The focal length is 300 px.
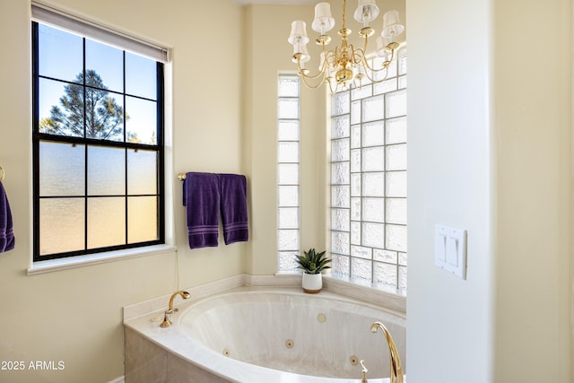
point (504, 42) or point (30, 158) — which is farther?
point (30, 158)

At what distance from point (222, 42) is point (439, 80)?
7.89 feet

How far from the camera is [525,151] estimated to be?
0.59 metres

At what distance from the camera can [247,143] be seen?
2857 mm

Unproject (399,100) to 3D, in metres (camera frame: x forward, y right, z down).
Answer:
(2.39, 0.90, -0.73)

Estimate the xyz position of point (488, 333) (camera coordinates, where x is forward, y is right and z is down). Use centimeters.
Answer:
(61, 41, 29)

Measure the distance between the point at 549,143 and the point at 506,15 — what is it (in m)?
0.27

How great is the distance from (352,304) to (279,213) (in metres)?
1.04

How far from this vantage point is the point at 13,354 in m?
1.62

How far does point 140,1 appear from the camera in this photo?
2176 millimetres

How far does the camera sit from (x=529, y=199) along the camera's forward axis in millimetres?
596

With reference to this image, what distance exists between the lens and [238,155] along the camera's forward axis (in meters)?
2.85

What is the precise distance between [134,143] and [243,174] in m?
0.98

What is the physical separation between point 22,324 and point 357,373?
2.14 meters

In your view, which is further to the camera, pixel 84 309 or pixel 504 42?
pixel 84 309

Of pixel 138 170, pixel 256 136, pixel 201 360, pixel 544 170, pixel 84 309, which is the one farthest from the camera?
pixel 256 136

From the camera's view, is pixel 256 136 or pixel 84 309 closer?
pixel 84 309

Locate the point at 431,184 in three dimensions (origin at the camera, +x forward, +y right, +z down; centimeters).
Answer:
(84, 41, -2)

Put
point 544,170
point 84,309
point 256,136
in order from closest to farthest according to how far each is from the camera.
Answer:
point 544,170 → point 84,309 → point 256,136

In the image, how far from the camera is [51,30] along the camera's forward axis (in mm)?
1874

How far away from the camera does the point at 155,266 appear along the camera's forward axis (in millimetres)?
2262

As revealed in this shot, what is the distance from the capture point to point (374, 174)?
8.35 ft

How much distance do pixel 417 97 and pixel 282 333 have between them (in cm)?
219
